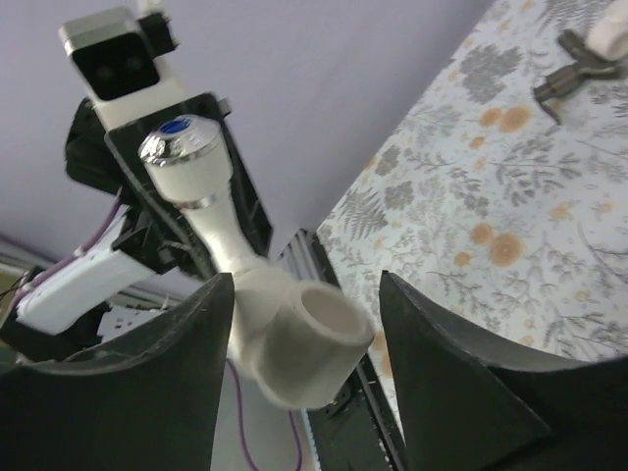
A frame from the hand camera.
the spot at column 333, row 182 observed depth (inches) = 32
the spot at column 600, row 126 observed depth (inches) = 16
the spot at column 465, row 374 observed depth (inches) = 3
